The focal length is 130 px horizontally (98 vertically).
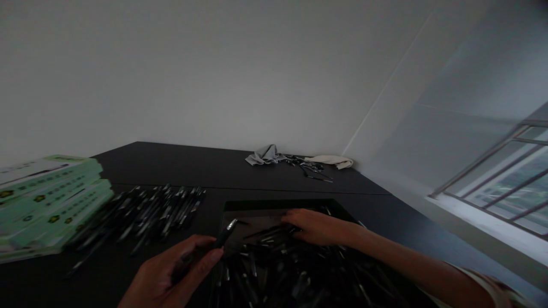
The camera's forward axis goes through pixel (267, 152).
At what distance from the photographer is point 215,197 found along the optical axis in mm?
411

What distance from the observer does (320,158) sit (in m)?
0.855

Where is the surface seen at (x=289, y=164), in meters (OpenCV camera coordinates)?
(0.118, 0.081, 0.703)

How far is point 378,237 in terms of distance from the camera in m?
0.204

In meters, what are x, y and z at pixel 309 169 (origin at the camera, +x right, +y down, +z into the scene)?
(0.222, 0.111, 0.682)

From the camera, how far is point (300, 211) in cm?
27.3

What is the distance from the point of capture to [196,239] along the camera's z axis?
160 mm

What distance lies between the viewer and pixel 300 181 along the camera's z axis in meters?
0.577

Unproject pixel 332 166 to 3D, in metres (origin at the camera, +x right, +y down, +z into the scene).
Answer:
(0.387, 0.105, 0.785)

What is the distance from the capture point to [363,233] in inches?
8.19

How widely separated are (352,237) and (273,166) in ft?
1.578

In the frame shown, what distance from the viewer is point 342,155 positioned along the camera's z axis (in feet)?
3.028

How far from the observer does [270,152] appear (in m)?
0.730
